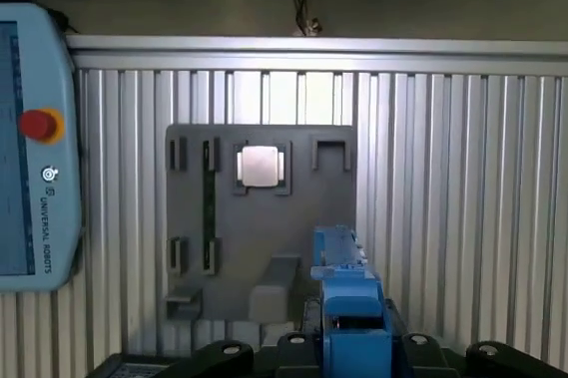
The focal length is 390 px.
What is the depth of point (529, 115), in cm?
42.7
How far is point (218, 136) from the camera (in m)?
0.42
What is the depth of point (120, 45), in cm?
42.6
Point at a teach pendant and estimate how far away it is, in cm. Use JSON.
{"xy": [30, 145], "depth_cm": 39.8}
